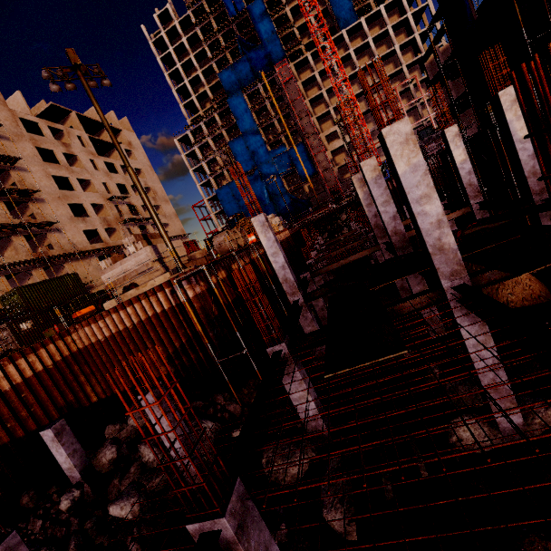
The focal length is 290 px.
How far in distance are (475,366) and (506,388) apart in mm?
963

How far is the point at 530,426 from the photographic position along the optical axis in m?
7.73

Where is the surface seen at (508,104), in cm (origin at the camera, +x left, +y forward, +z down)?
(-816, 1033, -597)

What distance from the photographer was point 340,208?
201 feet

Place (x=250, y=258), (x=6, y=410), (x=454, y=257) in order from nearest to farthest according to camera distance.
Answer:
(x=454, y=257) < (x=6, y=410) < (x=250, y=258)

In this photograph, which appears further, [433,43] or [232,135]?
[232,135]

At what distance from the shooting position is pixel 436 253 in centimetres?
713

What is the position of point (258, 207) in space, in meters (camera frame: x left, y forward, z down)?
(0.75, 12.86, -3.01)

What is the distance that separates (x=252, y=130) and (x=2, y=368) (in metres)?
66.2

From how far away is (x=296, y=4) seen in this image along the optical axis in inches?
2586

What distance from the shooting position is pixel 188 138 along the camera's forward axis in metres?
69.8

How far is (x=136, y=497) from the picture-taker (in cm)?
972

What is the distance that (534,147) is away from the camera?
2.62m

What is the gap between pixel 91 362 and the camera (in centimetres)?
1584

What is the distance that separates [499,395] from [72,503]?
14563 millimetres

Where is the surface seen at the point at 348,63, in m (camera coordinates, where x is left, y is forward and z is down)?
(-16.28, 65.83, -47.27)

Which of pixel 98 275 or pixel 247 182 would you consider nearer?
pixel 247 182

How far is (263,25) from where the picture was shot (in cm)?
6553

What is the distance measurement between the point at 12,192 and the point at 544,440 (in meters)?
45.3

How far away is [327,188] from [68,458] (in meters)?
63.8

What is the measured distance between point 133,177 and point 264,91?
68.2 metres

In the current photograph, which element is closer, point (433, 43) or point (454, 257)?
point (454, 257)

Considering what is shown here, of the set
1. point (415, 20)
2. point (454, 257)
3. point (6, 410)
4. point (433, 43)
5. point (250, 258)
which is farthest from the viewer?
point (415, 20)
